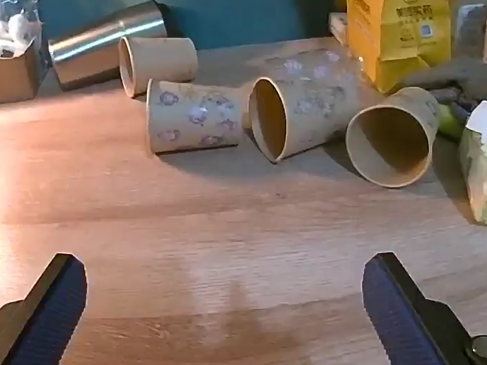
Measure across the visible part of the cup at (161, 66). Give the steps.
True size: about 9.9 cm
Edges: (119, 66), (197, 66)
Size in the image = 197 - 119 = 78 px
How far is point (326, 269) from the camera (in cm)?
28.4
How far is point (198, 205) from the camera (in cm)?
35.1
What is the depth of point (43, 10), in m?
0.60
